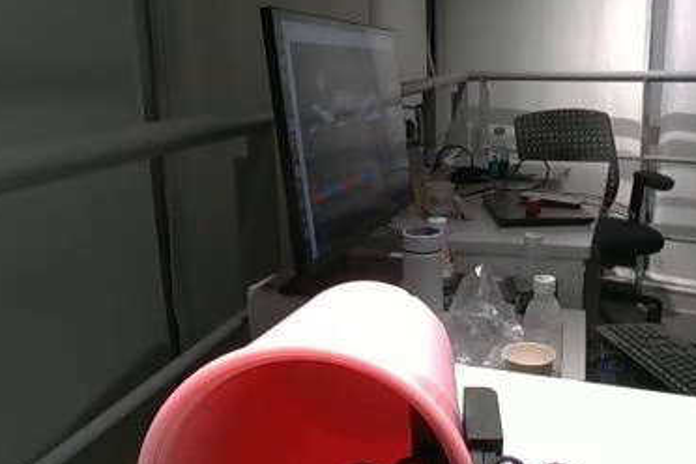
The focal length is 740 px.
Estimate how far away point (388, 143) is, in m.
1.531
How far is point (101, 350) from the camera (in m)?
1.163
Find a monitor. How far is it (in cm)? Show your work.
Location: (337, 158)
Endpoints: (326, 19), (353, 238)
Size in pixels = sqrt((353 - 326)^2 + (238 - 19)^2) = 221 px
True size: about 35.9 cm
Depth = focal length * true size / size in pixels = 740 * 35.9 / 221 = 120.2 cm
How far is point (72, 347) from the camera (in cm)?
109.5
